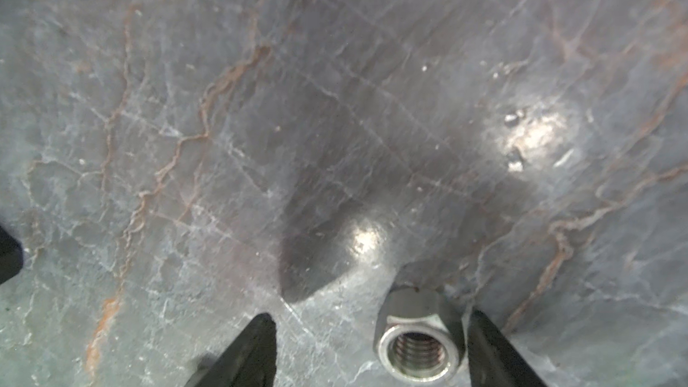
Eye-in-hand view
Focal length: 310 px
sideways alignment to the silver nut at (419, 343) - 0.016m right
